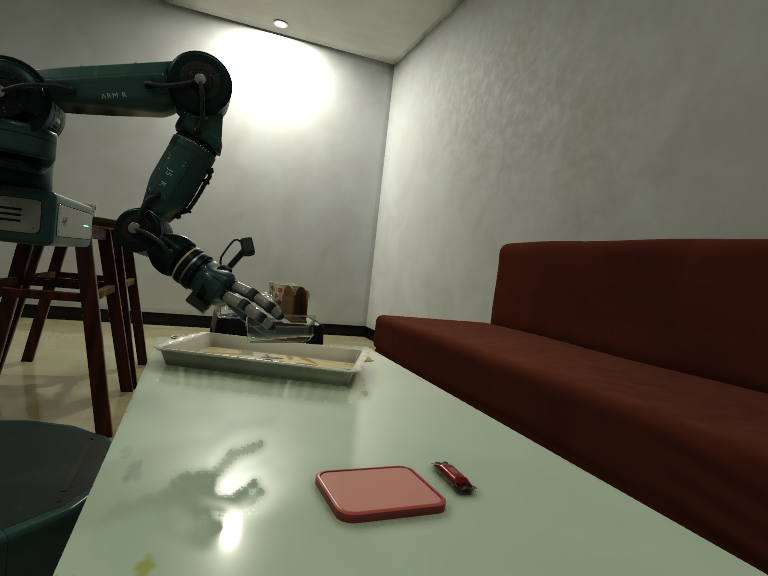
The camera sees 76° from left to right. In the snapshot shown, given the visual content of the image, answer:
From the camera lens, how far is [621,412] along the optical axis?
0.89m

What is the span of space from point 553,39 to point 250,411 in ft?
7.97

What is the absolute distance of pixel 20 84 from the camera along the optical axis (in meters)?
0.61

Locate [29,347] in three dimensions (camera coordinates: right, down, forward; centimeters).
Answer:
(-171.6, 28.8, 238.5)

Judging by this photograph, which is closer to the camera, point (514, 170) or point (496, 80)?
point (514, 170)

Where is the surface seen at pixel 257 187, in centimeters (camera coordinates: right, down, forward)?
(-106.1, -84.3, 413.3)

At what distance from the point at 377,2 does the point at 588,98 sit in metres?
2.02

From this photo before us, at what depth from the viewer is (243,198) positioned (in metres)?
4.10

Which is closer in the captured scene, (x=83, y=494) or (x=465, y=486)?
(x=465, y=486)

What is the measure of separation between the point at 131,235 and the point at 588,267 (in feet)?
4.97

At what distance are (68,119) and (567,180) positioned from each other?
352.9cm

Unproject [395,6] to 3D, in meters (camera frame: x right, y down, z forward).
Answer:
(0.082, -1.998, 3.497)

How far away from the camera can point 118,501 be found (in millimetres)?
398

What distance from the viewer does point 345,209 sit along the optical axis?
4416mm

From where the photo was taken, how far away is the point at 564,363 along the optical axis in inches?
50.87

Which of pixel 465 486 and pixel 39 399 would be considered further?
pixel 39 399

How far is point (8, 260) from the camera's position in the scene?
140.03 inches

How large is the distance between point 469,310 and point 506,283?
70.6 centimetres

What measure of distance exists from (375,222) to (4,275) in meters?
2.88

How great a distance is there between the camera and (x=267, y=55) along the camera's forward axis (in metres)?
4.09

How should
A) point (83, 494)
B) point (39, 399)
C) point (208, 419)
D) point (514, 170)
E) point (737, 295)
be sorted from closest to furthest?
point (208, 419) < point (83, 494) < point (737, 295) < point (39, 399) < point (514, 170)

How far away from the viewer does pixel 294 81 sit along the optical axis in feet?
13.71

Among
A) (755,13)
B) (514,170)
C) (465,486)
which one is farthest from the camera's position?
(514,170)
